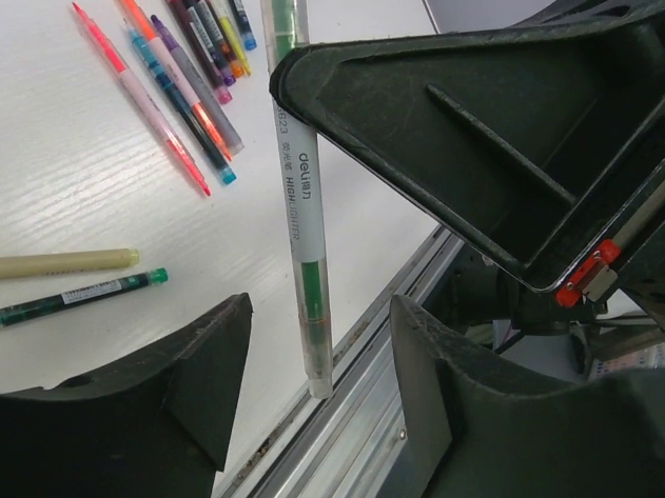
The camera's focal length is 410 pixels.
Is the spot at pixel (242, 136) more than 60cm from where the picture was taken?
no
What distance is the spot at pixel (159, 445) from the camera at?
about 7cm
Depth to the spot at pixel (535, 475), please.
about 5cm
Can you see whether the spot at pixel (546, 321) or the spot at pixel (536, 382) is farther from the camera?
the spot at pixel (546, 321)
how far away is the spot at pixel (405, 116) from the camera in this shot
about 10cm
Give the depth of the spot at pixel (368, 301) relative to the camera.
about 39cm
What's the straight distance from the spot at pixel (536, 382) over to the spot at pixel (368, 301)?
about 33cm
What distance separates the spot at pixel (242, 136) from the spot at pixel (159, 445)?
about 28cm
